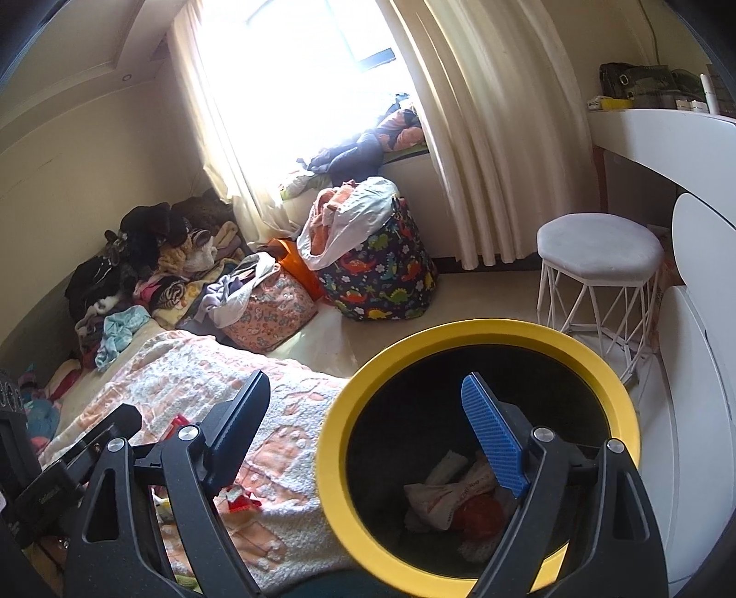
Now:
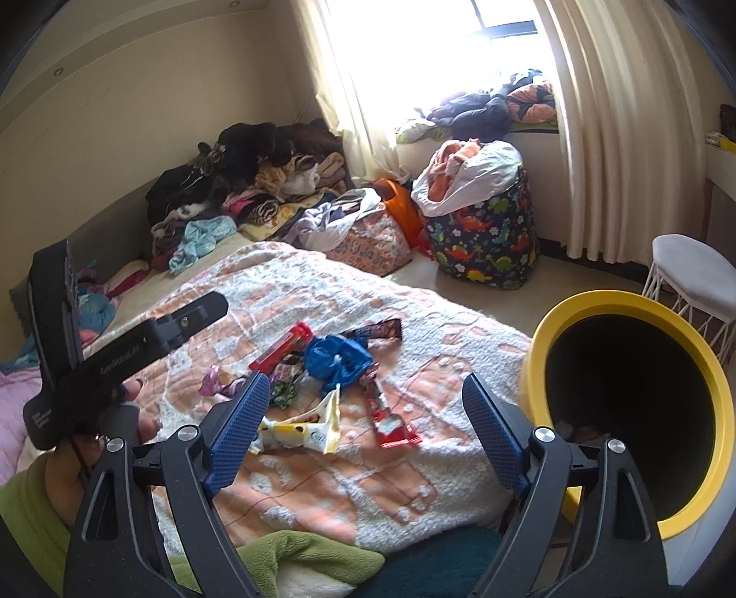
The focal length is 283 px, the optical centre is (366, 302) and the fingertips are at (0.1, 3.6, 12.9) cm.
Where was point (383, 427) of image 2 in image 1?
[230, 496]
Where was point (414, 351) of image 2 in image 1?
[260, 426]
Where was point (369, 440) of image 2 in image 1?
[225, 507]
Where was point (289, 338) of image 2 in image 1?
[170, 429]
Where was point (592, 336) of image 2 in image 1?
[437, 371]
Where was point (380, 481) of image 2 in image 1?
[239, 538]
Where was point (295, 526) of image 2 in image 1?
[189, 574]
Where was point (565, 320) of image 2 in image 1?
[380, 375]
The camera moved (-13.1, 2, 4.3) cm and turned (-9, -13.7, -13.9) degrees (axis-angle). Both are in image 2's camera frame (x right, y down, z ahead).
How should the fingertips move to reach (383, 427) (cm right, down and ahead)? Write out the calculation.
Match in image 1: (230, 496)
Lens distortion: too large to triangulate
Depth by eye ≈ 21.9 cm
Right of the camera ≈ 1.4 cm
Down from the camera ≈ 10.4 cm
Offset = (right, down, depth) − fingertips = (1.4, 10.4, 21.9) − (0.1, 3.6, 12.9) = (1.3, 6.8, 9.0) cm
Would closing now pinch that exact spot? no
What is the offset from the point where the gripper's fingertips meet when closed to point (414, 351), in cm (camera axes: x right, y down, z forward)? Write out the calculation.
Match in image 1: (260, 426)
Lens distortion: too large to triangulate
Depth by eye ≈ 30.6 cm
Right of the camera = (x − centre x) × depth / focal length = (414 − 366) × 30.6 / 283 = 5.2 cm
Down from the camera = (y − centre y) × depth / focal length = (351 − 302) × 30.6 / 283 = 5.3 cm
Offset = (right, down, depth) − fingertips = (5.2, 5.3, 30.6) − (0.1, 3.6, 12.9) = (5.1, 1.7, 17.7) cm
Would closing now pinch that exact spot? no
